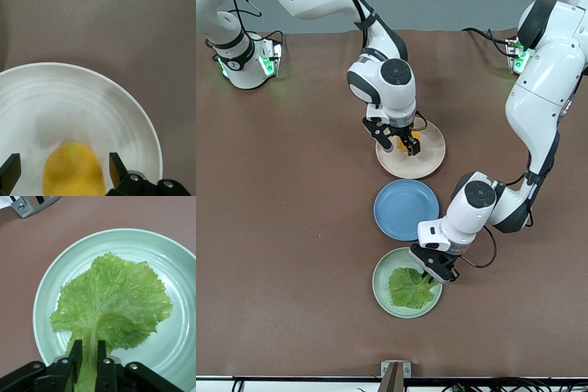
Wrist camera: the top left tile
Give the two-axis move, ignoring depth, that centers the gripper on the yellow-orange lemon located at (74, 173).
right: 1.0 cm, then down: 0.3 cm
